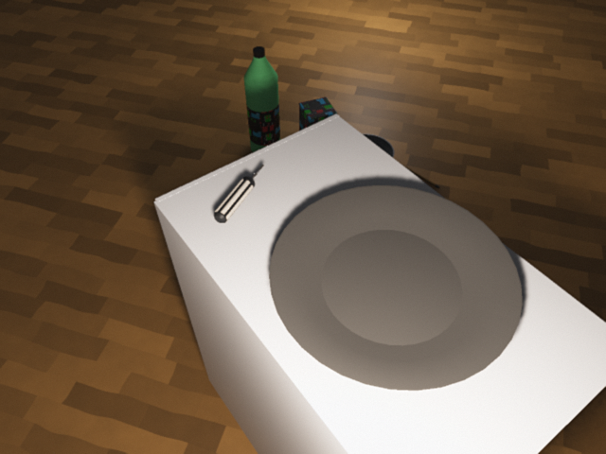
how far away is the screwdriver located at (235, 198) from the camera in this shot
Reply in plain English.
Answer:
In camera coordinates, the screwdriver located at (235, 198) has a depth of 0.64 m.
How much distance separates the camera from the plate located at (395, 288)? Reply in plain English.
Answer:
In this image, the depth of the plate located at (395, 288) is roughly 0.57 m.
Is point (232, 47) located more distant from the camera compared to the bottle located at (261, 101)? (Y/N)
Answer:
Y
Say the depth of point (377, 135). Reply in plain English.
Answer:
Measured from the camera, point (377, 135) is 1.51 m away.
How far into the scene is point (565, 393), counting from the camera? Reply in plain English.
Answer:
The range from the camera to point (565, 393) is 0.50 m.
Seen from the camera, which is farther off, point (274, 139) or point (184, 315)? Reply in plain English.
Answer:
In terms of distance to the camera, between point (274, 139) and point (184, 315) the larger belongs to point (274, 139).
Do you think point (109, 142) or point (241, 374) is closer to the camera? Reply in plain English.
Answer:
Of point (109, 142) and point (241, 374), the lower depth value goes to point (241, 374).
